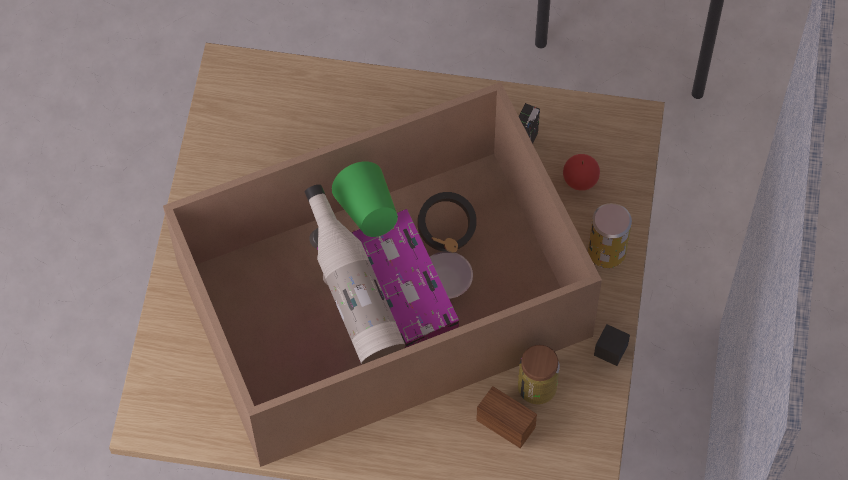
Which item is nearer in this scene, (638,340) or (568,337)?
(568,337)

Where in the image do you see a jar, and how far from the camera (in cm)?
(538, 374), 341.9 cm

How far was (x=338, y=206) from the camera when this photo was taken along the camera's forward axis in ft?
12.01

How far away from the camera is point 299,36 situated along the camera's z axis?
4908mm

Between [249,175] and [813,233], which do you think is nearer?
[813,233]

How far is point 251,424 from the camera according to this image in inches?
130.01

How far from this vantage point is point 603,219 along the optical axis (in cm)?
353.3

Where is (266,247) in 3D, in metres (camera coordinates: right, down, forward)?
(-0.271, 0.013, 3.647)

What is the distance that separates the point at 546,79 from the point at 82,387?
1264mm

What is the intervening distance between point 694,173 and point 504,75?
0.49 meters

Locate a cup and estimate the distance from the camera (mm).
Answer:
(366, 198), 3431 mm

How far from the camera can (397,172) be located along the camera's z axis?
3641 millimetres

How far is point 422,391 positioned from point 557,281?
32.4cm

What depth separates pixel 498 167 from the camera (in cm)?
371.5

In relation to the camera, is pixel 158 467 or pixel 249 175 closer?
pixel 249 175

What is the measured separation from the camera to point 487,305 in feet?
11.79

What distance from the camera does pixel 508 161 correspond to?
3642 mm

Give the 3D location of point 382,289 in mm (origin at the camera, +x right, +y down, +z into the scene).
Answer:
(-67, 80, 3435)

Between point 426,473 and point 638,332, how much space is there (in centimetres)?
120.6
